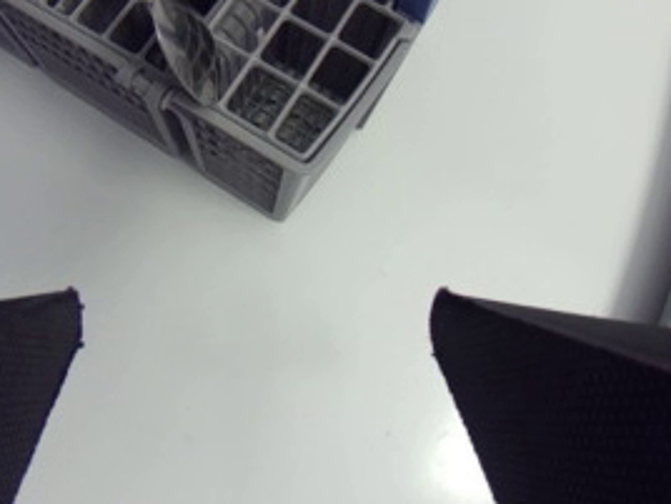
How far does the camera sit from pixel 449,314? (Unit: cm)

10.3

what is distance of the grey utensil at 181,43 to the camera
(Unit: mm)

136

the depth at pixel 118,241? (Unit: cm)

26.9

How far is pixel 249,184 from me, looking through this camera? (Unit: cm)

23.8

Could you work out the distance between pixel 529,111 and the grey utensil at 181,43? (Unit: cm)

23.3

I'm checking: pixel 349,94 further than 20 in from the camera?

No

